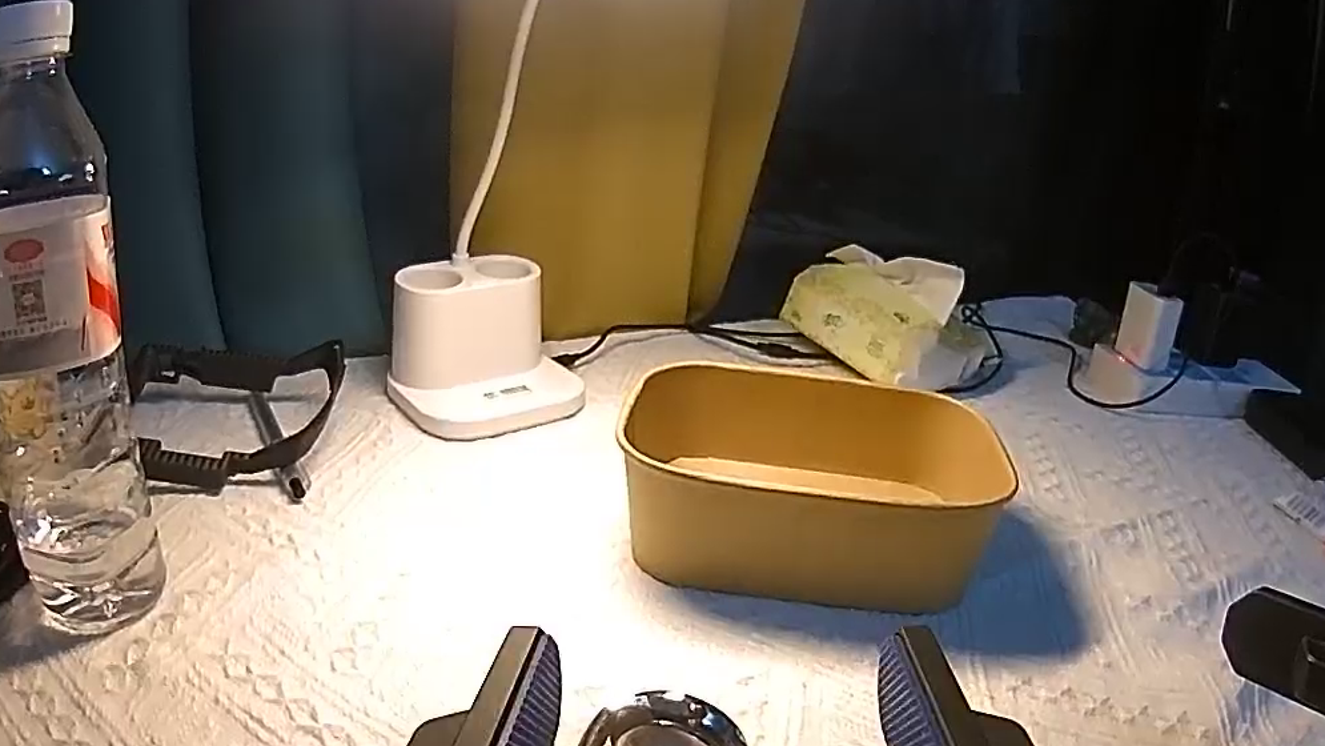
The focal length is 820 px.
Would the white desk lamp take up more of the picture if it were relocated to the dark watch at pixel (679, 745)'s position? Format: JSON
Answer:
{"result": "yes"}
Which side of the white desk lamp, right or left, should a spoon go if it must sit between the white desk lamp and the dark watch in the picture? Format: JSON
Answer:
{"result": "right"}
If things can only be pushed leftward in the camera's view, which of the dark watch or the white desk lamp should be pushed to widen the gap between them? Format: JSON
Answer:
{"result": "the white desk lamp"}
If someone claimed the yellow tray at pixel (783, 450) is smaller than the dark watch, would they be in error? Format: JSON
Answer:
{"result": "yes"}
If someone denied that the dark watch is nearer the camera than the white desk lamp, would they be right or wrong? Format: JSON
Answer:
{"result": "wrong"}
